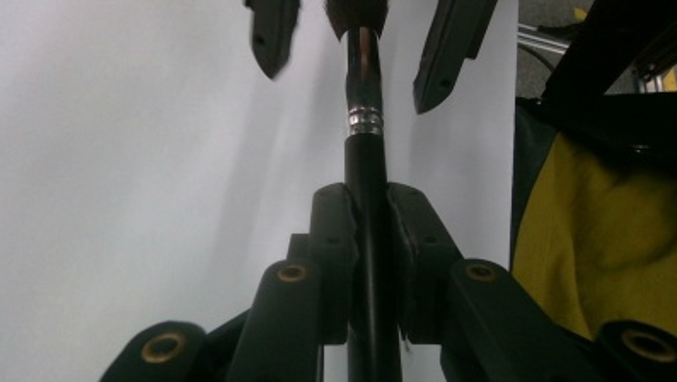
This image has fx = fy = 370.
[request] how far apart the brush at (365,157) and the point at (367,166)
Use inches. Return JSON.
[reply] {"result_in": 0.1}
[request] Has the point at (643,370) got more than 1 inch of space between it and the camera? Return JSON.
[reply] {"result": true}
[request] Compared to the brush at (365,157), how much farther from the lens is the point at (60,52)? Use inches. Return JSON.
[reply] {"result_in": 3.5}
